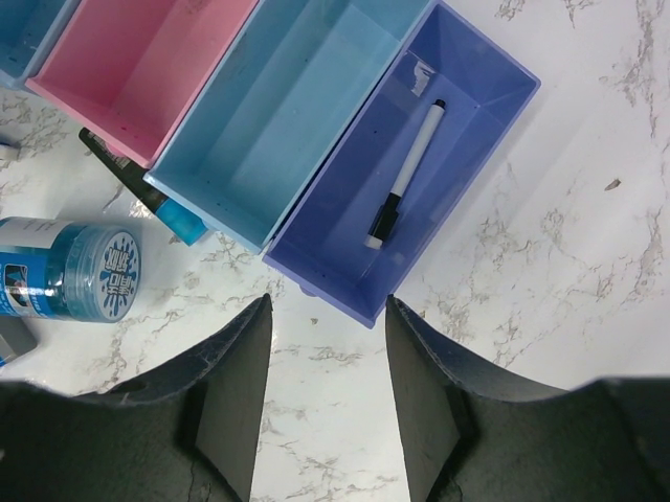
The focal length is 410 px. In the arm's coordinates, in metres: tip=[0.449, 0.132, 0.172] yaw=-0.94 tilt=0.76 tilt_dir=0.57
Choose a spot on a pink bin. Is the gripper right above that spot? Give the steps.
Pink bin: at (129, 67)
Going straight down, the gripper lands at: (319, 261)
Offset right in the picture ≈ -0.126 m
Offset up in the picture ≈ 0.131 m
Picture right, in the arm's axes = (cos(yaw), sin(yaw)) = (cos(-0.94), sin(-0.94)) = (0.590, -0.808)
Picture up, in the arm's axes = (-sin(yaw), cos(yaw)) = (0.808, 0.590)
Move = offset right * picture right + offset up * picture up = -0.126 * (0.590, -0.808) + 0.131 * (0.808, 0.590) = (0.032, 0.179) m
Goal = tip + move = (0.449, 0.132) + (0.032, 0.179) = (0.481, 0.311) m
Distance to move = sqrt(0.032^2 + 0.179^2) = 0.182 m
Lined up (within 0.02 m)? 0.182 >= 0.02, so no
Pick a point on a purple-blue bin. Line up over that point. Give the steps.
Purple-blue bin: at (450, 63)
Going straight down, the gripper lands at: (319, 261)
Offset right in the picture ≈ 0.085 m
Offset up in the picture ≈ 0.128 m
Picture right, in the arm's axes = (cos(yaw), sin(yaw)) = (cos(-0.94), sin(-0.94)) = (0.590, -0.808)
Picture up, in the arm's axes = (-sin(yaw), cos(yaw)) = (0.808, 0.590)
Move = offset right * picture right + offset up * picture up = 0.085 * (0.590, -0.808) + 0.128 * (0.808, 0.590) = (0.154, 0.007) m
Goal = tip + move = (0.449, 0.132) + (0.154, 0.007) = (0.603, 0.139) m
Distance to move = sqrt(0.154^2 + 0.007^2) = 0.154 m
Lined up to begin with (within 0.02 m)? 0.154 >= 0.02, so no
